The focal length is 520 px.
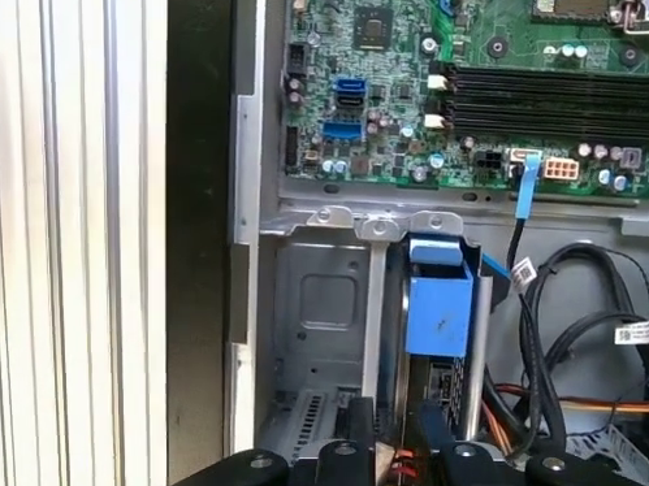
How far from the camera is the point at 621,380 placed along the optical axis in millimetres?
317

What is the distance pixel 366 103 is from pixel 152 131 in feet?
0.46

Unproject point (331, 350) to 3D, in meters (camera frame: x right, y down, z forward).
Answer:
(0.004, 0.071, 0.335)

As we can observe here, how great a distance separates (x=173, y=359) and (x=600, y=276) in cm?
26.9

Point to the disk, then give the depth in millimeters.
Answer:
(441, 315), 171 millimeters

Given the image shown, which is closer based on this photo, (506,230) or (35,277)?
(506,230)

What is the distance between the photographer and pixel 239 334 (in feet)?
0.55

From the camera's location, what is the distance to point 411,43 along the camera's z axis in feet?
0.99

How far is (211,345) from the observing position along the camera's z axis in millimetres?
163

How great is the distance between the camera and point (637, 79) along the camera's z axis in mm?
284

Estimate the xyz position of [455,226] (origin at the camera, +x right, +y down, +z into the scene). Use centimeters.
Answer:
(4.3, -0.5, 16.5)

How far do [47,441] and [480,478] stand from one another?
1.203ft

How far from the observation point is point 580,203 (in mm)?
308

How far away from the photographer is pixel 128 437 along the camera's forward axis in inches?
14.22

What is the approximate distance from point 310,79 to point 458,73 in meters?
0.09

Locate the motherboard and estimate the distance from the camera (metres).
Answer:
[487,35], 0.296 metres

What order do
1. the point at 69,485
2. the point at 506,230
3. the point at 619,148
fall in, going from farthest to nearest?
1. the point at 69,485
2. the point at 506,230
3. the point at 619,148

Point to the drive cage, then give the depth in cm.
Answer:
(319, 300), 33.3 cm

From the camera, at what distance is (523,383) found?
0.32m

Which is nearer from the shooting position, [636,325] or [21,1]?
[636,325]
